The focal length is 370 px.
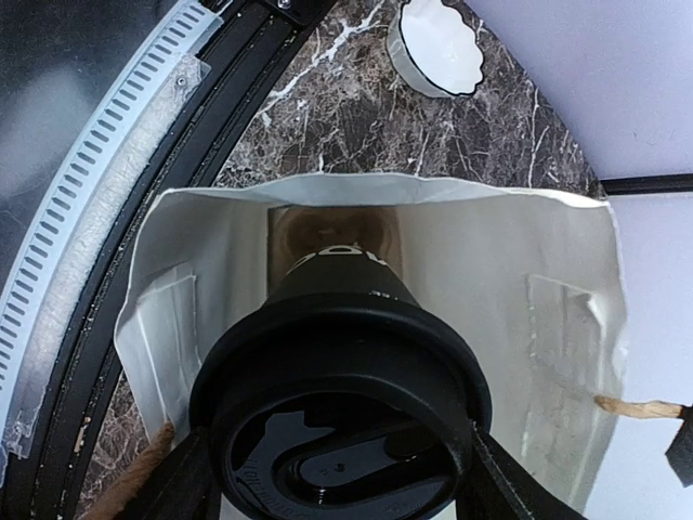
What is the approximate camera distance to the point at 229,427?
75mm

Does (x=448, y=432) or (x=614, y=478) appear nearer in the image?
(x=448, y=432)

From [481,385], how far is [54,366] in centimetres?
32.7

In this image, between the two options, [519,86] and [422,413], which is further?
[519,86]

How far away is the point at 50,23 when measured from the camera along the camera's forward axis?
0.22 meters

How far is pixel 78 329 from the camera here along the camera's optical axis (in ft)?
0.85

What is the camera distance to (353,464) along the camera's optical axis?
81 millimetres

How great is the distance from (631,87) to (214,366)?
0.74m

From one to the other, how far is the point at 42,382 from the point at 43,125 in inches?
8.70

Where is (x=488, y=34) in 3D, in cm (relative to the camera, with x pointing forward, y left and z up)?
(48.0, -24.2, 36.0)

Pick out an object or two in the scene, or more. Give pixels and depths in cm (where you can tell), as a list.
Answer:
- white paper bag (541,249)
- black-lidded white-and-black paper coffee cup (341,401): 7.6 cm

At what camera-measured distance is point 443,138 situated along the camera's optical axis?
0.43m

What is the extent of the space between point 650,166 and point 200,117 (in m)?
0.86

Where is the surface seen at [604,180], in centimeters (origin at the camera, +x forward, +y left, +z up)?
(72.0, -64.7, 19.4)

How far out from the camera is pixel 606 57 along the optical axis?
1.449 feet

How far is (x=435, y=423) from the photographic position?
71 mm

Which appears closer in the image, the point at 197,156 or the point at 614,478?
the point at 197,156

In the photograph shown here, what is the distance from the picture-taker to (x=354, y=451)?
7.9 centimetres
